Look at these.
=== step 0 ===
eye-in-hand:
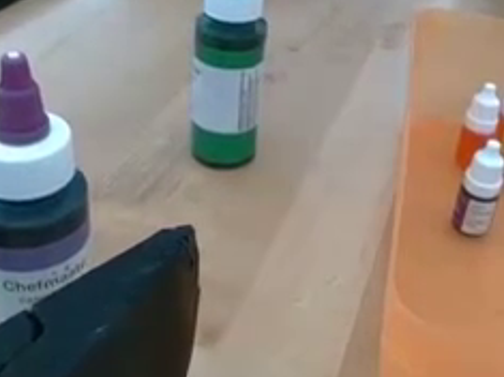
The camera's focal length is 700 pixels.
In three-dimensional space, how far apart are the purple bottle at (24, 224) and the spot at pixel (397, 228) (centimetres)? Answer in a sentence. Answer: distance from the purple bottle at (24, 224) to the spot at pixel (397, 228) is roughly 16.8 centimetres
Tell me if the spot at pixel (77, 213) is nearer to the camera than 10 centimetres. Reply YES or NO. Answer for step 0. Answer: NO
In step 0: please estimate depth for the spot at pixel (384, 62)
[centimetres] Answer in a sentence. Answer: The picture puts the spot at pixel (384, 62) at a depth of 47.6 centimetres.
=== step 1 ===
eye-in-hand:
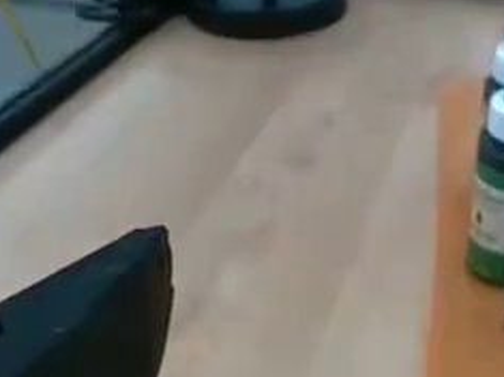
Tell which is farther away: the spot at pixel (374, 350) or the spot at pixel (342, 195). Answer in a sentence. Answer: Ranking the spot at pixel (374, 350) and the spot at pixel (342, 195) by depth, the farther comes out as the spot at pixel (342, 195).
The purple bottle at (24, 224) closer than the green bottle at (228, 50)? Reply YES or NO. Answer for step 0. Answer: YES
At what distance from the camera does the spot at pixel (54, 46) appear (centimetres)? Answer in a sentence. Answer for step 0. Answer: The depth of the spot at pixel (54, 46) is 46.1 centimetres.
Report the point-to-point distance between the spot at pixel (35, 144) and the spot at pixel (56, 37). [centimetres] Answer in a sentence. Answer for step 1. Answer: The spot at pixel (35, 144) and the spot at pixel (56, 37) are 234.5 centimetres apart.
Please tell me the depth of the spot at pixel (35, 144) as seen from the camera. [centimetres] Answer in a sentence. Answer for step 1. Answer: Along the camera's viewing axis, the spot at pixel (35, 144) is 49.2 centimetres out.
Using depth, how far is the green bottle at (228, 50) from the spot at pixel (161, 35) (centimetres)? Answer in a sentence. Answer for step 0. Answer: Taking depth into account, the green bottle at (228, 50) and the spot at pixel (161, 35) are 17.2 centimetres apart.
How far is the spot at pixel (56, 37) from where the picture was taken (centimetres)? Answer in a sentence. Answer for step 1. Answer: The spot at pixel (56, 37) lies at roughly 269.4 centimetres from the camera.
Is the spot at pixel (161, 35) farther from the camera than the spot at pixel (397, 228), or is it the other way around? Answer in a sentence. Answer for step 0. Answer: Measured from the camera, the farther of the spot at pixel (161, 35) and the spot at pixel (397, 228) is the spot at pixel (161, 35).
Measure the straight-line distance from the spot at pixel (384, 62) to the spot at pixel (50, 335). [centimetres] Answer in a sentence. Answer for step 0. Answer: The actual distance between the spot at pixel (384, 62) and the spot at pixel (50, 335) is close to 43.1 centimetres.
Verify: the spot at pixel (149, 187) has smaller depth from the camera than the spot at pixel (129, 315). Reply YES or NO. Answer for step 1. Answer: NO
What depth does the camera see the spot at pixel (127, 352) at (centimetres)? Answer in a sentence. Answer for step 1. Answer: The spot at pixel (127, 352) is at a depth of 9.2 centimetres.
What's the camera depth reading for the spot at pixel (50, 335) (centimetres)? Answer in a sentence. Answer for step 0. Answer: The camera sees the spot at pixel (50, 335) at a depth of 7.3 centimetres.
